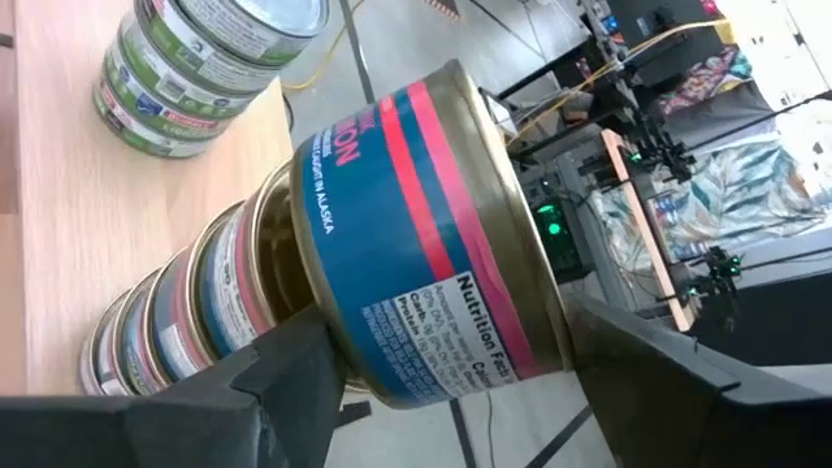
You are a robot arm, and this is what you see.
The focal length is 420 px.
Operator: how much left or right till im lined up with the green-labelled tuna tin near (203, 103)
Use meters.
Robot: From here, 0.148 meters to the left.
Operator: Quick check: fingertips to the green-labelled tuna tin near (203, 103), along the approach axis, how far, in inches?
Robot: Roughly 7.0 inches ahead of the tips.
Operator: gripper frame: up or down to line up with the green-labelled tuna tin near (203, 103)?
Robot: It's up.
